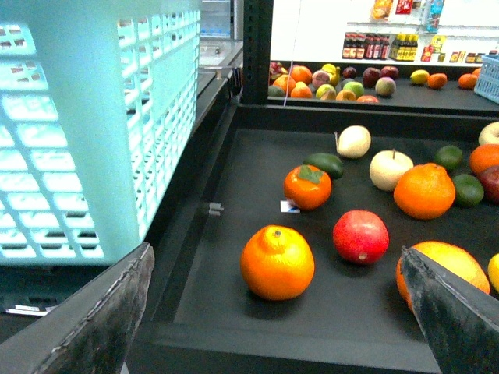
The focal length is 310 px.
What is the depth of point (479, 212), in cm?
62.4
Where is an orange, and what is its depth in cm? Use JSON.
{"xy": [277, 262], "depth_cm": 39.4}
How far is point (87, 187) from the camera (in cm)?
20.0
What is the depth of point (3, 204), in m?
0.205
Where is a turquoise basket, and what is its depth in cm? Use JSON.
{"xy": [86, 116], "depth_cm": 17.2}
